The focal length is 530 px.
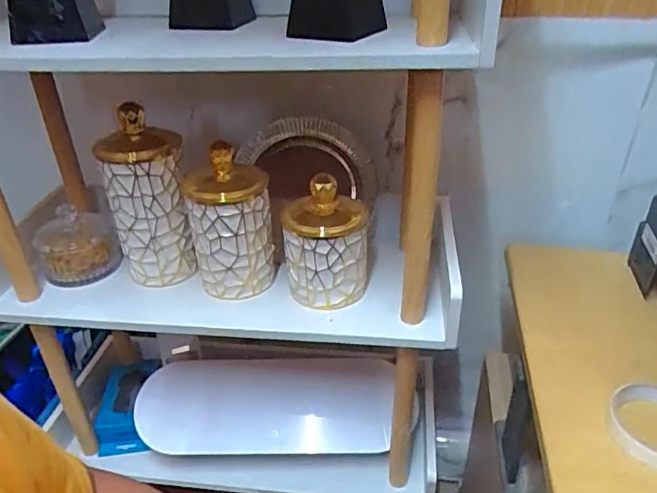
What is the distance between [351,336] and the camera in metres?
0.616

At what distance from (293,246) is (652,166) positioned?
0.570m

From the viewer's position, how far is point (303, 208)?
642 mm

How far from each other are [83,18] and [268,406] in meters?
0.576

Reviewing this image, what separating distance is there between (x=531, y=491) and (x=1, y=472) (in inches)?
22.42

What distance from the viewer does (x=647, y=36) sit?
0.735 metres

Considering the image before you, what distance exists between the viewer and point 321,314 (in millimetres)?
650

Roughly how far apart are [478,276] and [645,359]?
0.408 m

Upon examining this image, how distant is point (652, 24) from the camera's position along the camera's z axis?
2.398ft

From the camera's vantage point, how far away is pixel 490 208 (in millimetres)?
926

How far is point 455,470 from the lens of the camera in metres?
1.028

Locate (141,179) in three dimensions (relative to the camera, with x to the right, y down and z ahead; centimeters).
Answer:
(-22.7, -8.1, 64.6)

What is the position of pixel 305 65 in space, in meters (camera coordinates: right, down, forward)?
(-0.021, -0.162, 0.477)

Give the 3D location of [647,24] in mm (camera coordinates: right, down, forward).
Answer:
(440, -306, 731)

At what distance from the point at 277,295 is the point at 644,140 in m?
0.586

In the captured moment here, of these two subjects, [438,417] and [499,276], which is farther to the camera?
[438,417]

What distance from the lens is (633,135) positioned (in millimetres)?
785

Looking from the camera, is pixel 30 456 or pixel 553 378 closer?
pixel 30 456

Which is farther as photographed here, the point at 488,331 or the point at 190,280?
the point at 488,331

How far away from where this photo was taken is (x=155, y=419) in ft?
2.670

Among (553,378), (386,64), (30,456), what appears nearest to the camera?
(30,456)

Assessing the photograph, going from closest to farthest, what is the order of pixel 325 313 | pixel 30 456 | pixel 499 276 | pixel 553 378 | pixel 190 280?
pixel 30 456 → pixel 553 378 → pixel 325 313 → pixel 190 280 → pixel 499 276

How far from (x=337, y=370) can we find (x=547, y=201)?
44.3cm
